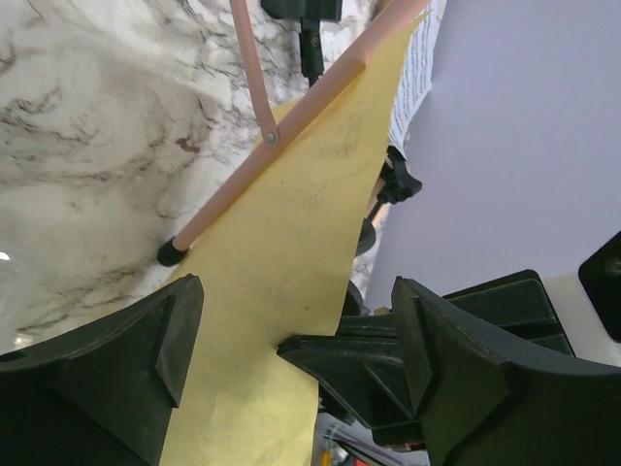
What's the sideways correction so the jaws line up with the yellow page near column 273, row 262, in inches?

Left by 0.5 in

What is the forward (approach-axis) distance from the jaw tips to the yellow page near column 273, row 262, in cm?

2.2 cm

